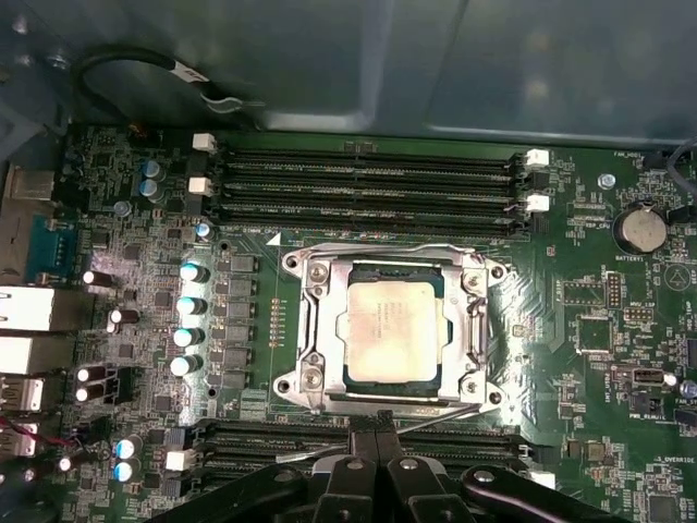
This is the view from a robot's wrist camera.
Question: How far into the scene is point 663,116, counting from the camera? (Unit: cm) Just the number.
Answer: 17.9

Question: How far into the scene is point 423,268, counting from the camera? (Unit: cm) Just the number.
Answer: 19.5

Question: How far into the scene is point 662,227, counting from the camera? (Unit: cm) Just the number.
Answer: 19.5

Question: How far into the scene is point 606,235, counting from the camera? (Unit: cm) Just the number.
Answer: 20.0

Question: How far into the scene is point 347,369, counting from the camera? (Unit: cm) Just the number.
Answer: 18.5

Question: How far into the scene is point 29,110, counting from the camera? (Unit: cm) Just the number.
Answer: 15.1

